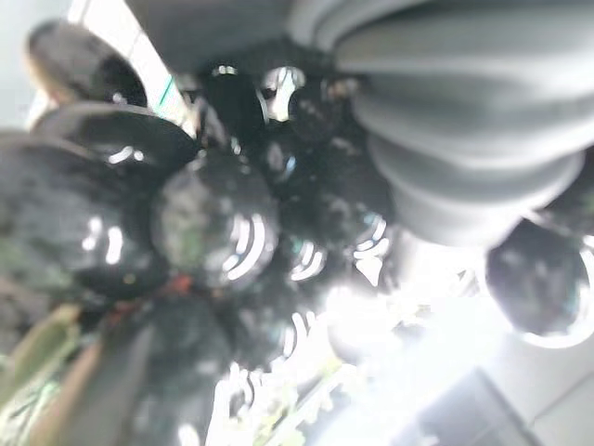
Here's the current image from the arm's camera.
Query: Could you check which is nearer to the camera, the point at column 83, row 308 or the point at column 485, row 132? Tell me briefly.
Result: The point at column 485, row 132 is in front.
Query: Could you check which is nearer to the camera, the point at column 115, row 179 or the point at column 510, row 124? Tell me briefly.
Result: The point at column 510, row 124 is in front.
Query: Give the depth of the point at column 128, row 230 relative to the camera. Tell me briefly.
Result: It's 3.1 inches away.
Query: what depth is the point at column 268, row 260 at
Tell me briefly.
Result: Approximately 3.6 inches.
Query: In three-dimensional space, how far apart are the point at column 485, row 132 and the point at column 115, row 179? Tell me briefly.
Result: Looks like 3.7 inches.
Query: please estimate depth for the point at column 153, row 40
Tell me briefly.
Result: 3.6 inches.
